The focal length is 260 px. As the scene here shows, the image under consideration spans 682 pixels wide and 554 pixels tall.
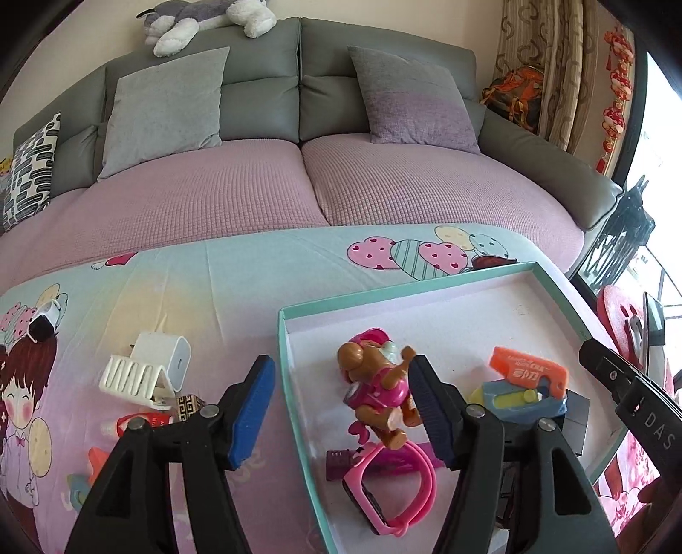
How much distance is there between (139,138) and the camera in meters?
0.454

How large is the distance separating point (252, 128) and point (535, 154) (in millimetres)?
964

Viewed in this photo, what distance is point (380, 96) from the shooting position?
1.910 feet

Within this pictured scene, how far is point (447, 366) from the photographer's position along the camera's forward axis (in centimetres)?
18.8

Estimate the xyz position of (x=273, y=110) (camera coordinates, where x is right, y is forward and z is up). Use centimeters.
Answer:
(-20.6, 65.0, 56.8)

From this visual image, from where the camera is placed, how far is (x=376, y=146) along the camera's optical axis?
0.587 meters

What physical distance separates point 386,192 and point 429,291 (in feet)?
0.845

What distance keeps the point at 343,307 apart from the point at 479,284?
14.1 cm

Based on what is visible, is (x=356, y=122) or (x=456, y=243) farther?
(x=356, y=122)

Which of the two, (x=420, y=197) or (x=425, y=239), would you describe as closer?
(x=425, y=239)

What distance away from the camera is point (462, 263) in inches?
10.90

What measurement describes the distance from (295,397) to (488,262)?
0.264 metres

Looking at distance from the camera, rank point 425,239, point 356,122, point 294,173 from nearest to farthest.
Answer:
1. point 425,239
2. point 294,173
3. point 356,122

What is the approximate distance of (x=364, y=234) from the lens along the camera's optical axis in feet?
1.009

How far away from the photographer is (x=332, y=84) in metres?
0.647

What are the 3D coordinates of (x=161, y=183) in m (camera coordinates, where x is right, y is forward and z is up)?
(-0.354, 0.399, 0.219)

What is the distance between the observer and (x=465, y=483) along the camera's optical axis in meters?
0.045
